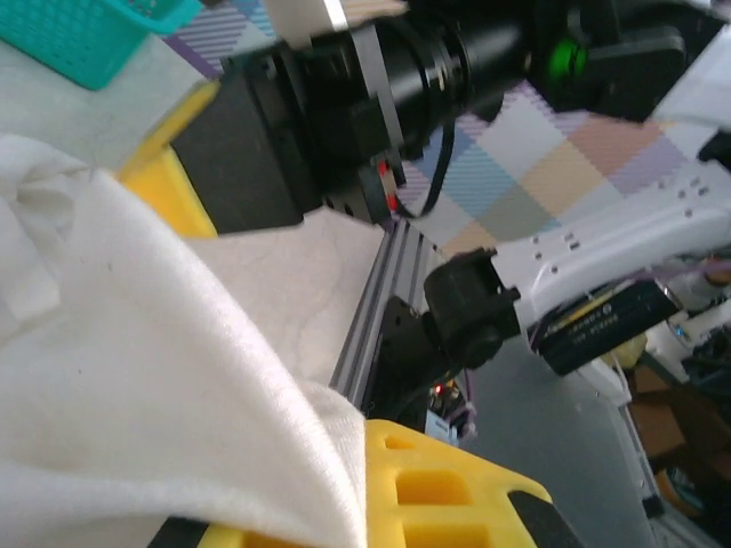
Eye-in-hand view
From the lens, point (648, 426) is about 2.607 m away.
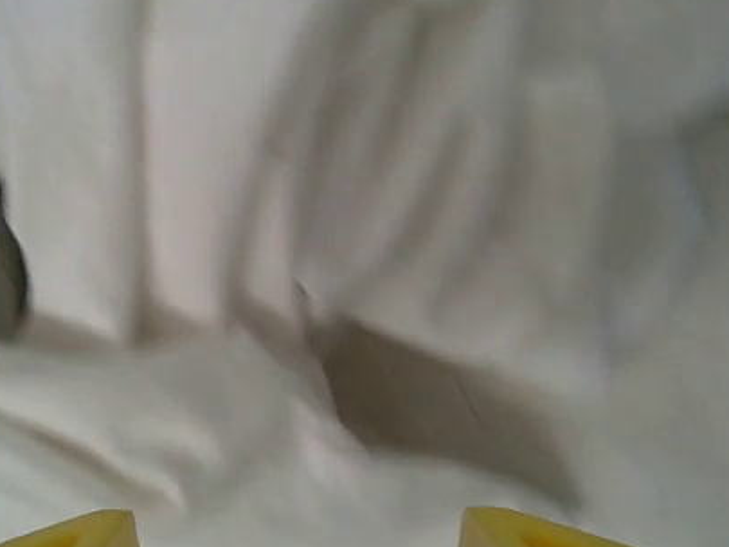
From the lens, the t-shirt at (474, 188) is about 0.176 m away.
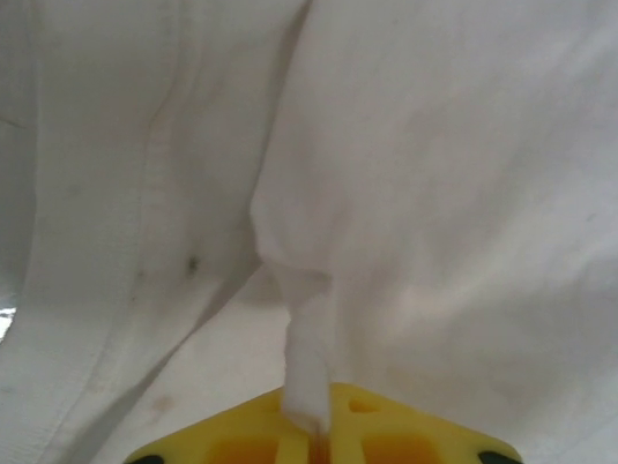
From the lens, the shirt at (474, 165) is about 0.128 m away.
